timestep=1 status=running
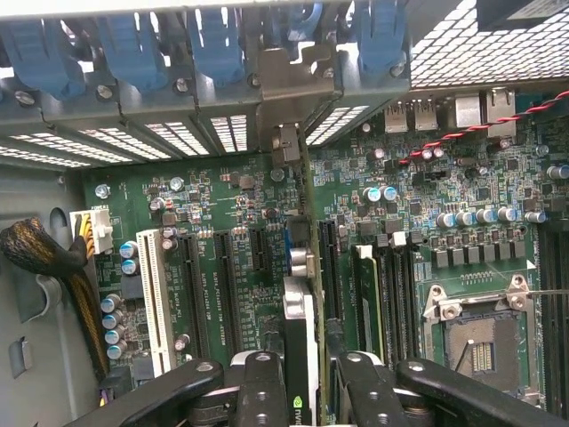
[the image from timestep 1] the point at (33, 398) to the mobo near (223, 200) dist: 12.9cm
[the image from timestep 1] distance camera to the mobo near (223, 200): 20.7cm
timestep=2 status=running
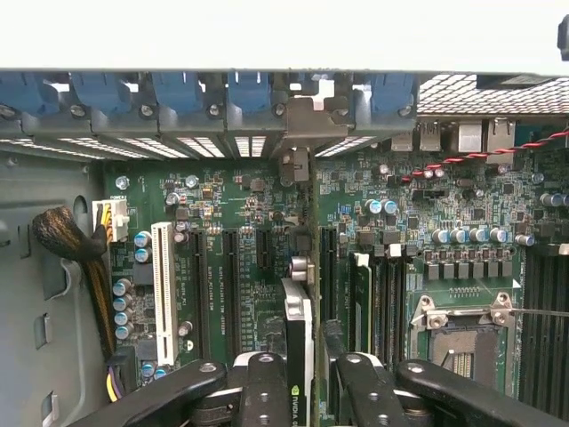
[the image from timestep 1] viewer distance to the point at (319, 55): 9.8cm
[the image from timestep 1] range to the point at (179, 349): 19.9cm
